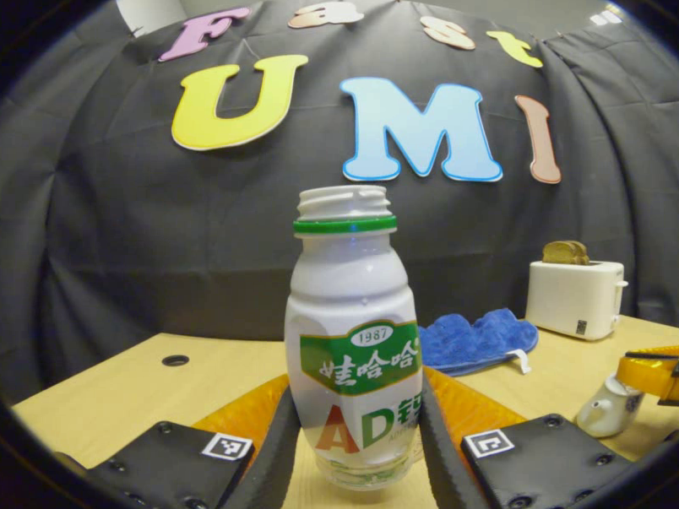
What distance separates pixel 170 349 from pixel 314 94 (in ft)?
2.477

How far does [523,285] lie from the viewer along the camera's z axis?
58.4cm

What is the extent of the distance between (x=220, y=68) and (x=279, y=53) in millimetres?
174

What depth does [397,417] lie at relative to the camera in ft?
0.307

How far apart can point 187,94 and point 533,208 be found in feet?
3.318

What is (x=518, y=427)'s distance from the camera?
58 mm

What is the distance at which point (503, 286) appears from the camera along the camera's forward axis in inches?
22.88

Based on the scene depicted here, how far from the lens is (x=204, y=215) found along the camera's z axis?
1.812ft

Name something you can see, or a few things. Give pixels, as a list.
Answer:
- teapot [605,413]
- uncapped water bottle [353,341]

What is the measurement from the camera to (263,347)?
54.1 centimetres

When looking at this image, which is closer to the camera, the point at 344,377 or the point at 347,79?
the point at 344,377

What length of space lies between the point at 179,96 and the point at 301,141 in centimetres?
43.2

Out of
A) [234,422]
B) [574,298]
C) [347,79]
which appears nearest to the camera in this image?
[234,422]

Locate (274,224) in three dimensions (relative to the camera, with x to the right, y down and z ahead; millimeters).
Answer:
(-139, -72, 555)

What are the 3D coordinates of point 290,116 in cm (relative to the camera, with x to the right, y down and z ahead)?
(-12.0, -36.3, 54.8)

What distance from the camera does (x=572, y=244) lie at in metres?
0.461

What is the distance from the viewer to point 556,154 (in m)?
0.576

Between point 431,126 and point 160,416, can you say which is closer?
point 160,416
